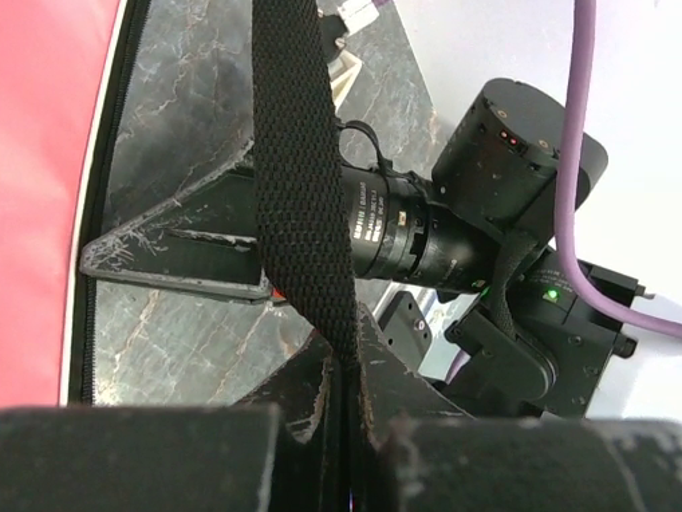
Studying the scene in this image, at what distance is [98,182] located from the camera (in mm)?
261

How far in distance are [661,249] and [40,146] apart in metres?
0.591

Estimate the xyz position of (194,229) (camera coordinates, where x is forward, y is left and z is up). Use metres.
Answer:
(0.239, 0.066, 0.012)

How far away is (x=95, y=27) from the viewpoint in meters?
0.256

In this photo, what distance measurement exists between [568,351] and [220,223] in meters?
0.177

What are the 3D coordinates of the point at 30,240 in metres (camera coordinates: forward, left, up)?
(0.239, 0.141, 0.007)

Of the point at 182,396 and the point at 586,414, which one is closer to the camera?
the point at 586,414

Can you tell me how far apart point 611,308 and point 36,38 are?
29.7 cm

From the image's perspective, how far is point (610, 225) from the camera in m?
0.576

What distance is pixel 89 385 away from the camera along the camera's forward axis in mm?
259

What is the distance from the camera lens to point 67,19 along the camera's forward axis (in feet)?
0.808

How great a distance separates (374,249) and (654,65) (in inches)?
13.20

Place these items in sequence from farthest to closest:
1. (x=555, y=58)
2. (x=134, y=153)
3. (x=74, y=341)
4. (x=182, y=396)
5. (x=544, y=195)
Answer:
(x=555, y=58), (x=182, y=396), (x=134, y=153), (x=74, y=341), (x=544, y=195)

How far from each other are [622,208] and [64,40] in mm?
530

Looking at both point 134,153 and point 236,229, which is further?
point 134,153

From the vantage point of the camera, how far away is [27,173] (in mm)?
236

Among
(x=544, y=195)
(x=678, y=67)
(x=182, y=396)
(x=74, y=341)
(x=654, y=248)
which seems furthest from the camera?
(x=654, y=248)

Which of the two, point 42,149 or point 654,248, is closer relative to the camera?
point 42,149

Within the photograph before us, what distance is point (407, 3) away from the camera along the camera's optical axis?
45.4cm

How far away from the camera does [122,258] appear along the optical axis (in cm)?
23.0

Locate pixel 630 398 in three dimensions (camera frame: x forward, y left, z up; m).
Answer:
(0.237, -0.133, -0.065)

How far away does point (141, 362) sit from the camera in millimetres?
283

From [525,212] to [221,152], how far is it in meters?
0.180
